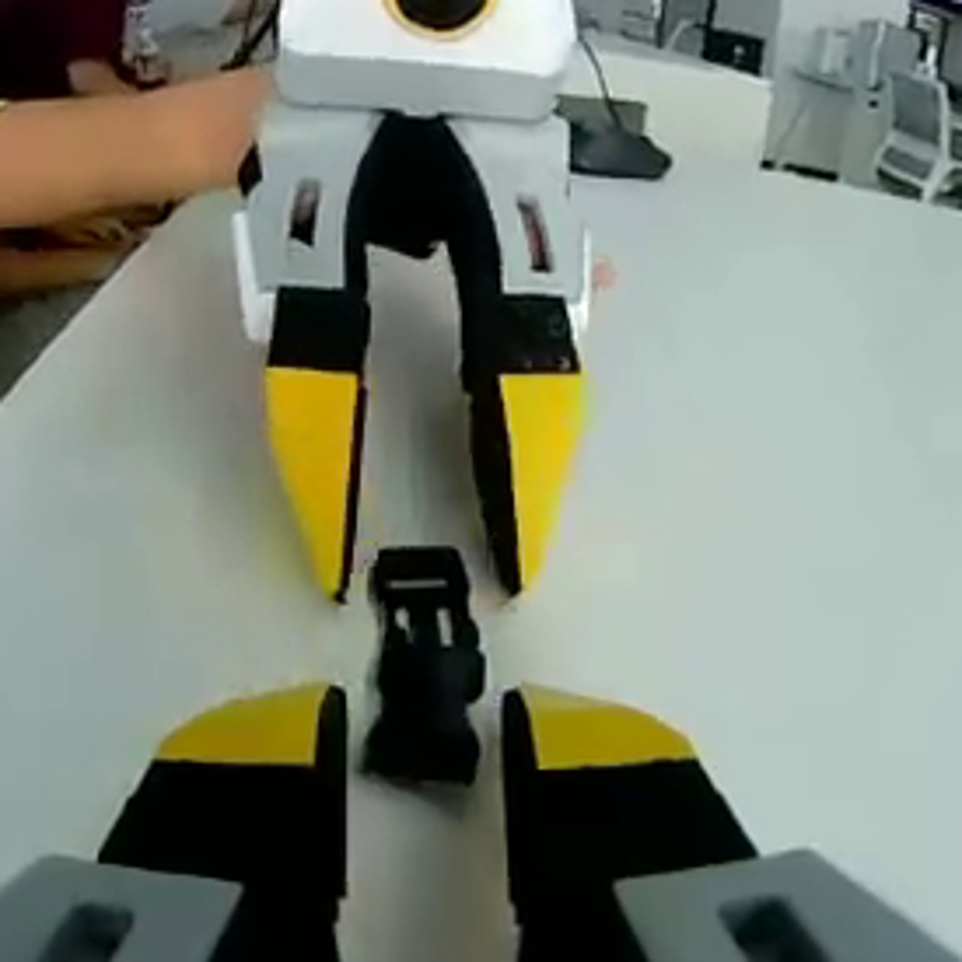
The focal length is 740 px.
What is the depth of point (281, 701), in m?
0.100
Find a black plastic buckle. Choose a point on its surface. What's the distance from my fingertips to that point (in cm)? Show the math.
Where the fingertips would meet: pixel (491, 677), depth ≈ 12.8 cm
Black plastic buckle: pixel (421, 743), depth ≈ 11.9 cm
Ahead = object depth - fingertip depth = 11.9 - 12.8 = -0.9 cm
Right of the fingertips ≈ -1.3 cm
Down from the fingertips ≈ 0.9 cm
Total distance = √(ahead² + right² + down²) = √((-0.9)² + (-1.3)² + 0.9²) = 1.8 cm
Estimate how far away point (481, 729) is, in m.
0.131
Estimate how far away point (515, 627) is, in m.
0.155
